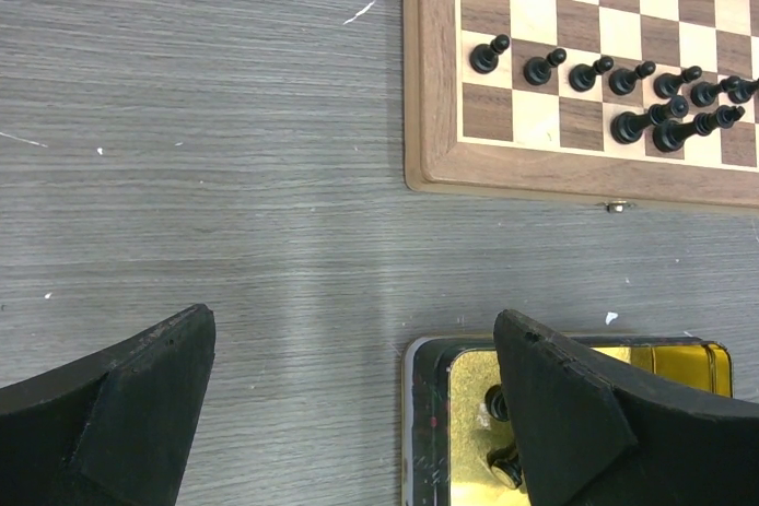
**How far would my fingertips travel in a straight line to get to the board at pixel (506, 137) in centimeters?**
Around 16.2 centimetres to the board.

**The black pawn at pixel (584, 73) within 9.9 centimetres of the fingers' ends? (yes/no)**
no

